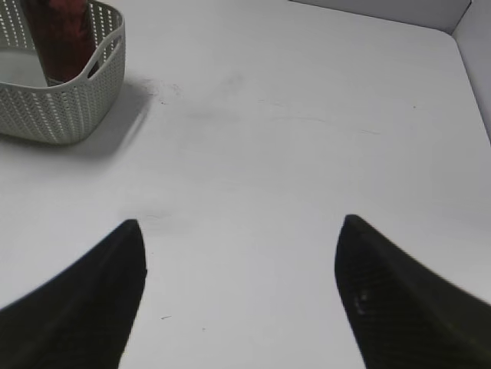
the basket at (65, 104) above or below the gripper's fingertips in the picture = Above
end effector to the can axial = 27.5 centimetres
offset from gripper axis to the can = Left: 16.6 centimetres / up: 4.2 centimetres
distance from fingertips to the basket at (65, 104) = 27.9 centimetres
